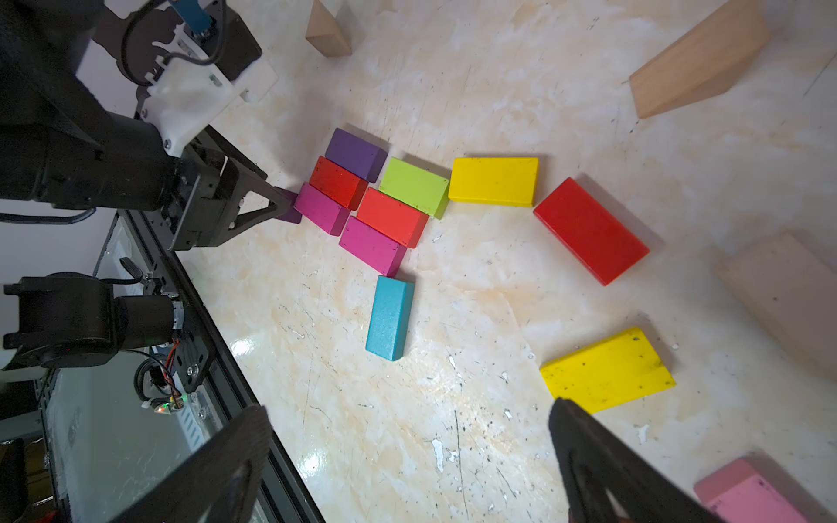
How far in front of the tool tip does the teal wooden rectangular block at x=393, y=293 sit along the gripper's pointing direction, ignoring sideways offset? ~14.0 cm.
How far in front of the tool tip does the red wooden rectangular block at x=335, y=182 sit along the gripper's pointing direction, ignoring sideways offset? ~21.9 cm.
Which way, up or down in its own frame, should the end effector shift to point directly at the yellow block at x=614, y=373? Down.
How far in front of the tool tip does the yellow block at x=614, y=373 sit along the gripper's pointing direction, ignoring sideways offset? ~6.0 cm.
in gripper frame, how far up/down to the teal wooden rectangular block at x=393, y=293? Down: 4.9 cm.
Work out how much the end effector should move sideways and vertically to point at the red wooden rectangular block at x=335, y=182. Left: 7.2 cm, up: 1.7 cm.
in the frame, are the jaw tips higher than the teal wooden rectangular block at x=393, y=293 No.
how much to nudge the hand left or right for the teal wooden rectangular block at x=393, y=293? Left: 1.3 cm.
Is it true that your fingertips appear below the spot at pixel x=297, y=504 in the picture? No.
